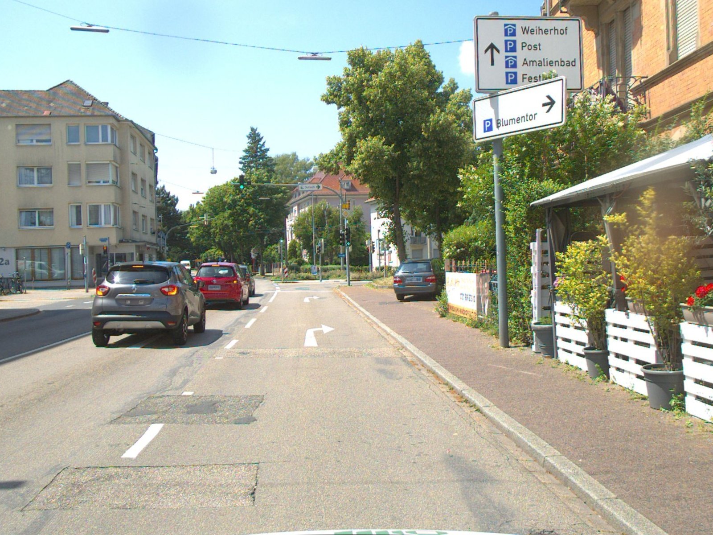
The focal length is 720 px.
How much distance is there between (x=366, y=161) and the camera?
34.8 m

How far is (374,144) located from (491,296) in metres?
22.3

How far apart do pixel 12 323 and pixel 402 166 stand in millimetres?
21166

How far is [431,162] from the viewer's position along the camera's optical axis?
3568 centimetres

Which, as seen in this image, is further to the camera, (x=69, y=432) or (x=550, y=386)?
(x=550, y=386)

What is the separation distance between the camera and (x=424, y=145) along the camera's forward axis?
3532 cm

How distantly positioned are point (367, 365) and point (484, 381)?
243cm

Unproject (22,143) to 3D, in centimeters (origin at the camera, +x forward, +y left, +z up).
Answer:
(5326, 2484, 877)

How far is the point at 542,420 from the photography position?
7.01 metres

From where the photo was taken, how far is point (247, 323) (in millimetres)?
19603

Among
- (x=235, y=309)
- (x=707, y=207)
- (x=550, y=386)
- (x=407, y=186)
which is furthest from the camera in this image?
(x=407, y=186)

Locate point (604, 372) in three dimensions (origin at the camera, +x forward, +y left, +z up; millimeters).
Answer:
(8497, -2928, -1178)

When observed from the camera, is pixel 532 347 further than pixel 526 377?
Yes

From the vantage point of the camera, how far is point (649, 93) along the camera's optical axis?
1514cm

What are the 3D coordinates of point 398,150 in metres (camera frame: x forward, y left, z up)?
(36.60, -2.12, 5.68)

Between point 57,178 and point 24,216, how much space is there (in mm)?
3657

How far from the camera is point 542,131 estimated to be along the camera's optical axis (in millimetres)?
11213

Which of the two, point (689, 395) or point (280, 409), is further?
point (280, 409)

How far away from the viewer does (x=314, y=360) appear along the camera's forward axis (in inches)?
464

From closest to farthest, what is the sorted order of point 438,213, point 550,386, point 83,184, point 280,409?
point 280,409, point 550,386, point 438,213, point 83,184

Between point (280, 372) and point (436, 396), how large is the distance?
9.04 ft

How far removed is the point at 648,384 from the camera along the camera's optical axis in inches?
300

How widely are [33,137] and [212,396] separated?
5102cm
